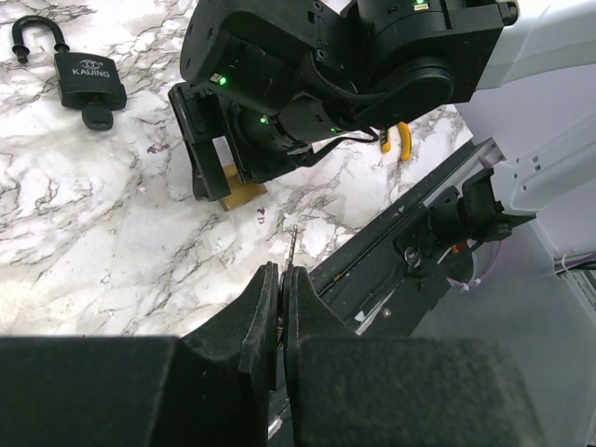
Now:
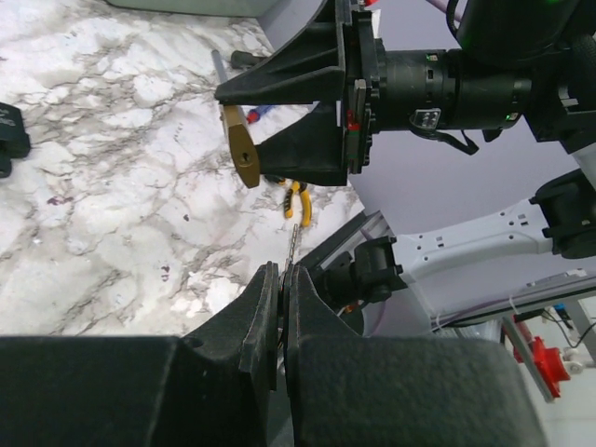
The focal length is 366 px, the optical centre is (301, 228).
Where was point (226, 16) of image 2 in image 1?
out of view
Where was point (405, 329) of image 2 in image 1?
[522, 271]
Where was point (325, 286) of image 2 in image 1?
[429, 225]
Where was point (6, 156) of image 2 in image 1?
[106, 109]
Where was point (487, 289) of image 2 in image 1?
out of view
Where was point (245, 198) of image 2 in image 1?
hidden
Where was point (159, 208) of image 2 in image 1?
hidden
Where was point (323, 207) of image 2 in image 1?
[424, 137]
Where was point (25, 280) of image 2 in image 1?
[136, 226]
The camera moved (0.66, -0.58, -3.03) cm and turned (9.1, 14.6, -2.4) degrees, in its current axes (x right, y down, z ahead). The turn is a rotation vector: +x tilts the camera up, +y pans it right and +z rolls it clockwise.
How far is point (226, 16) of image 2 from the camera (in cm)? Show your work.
Same point in image 1: out of view, so can't triangulate
Depth by eye ≈ 73.4 cm
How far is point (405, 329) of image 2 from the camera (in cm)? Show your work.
Same point in image 1: (522, 271)
Lens distortion: small
With the camera's turn undone = (522, 271) rotated by (-9.1, -14.6, 2.4) degrees = (411, 330)
Shift in x = 411 − 405 = 6 px, too small to triangulate
Depth by eye ≈ 76.7 cm
